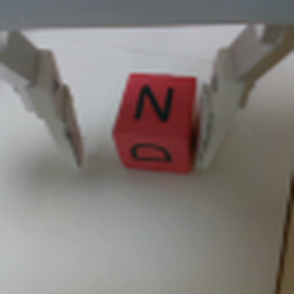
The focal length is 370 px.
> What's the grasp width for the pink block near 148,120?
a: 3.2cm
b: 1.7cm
a: 3.2cm
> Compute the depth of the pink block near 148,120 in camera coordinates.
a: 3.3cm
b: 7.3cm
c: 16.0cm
c: 16.0cm
